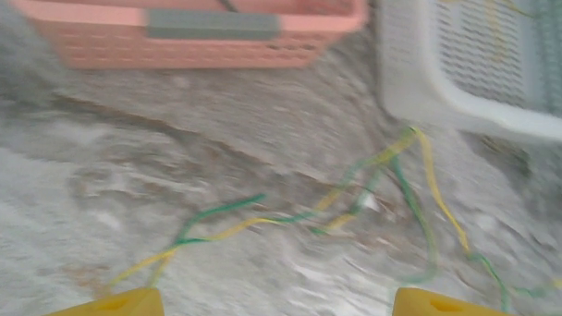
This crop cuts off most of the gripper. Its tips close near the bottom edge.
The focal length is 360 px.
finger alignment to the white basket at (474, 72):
right 206 mm, up 4 mm
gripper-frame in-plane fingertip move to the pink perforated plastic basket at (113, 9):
left 87 mm, up 67 mm
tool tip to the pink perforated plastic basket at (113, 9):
177 mm
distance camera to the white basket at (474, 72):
375 mm
